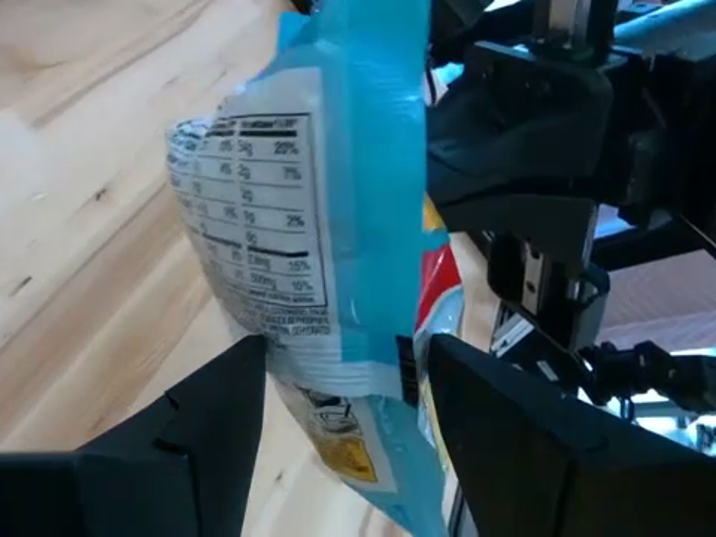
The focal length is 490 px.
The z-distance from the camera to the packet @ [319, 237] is 3.6 inches.
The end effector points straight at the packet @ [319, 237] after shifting 0.3 inches left and 1.2 inches up.
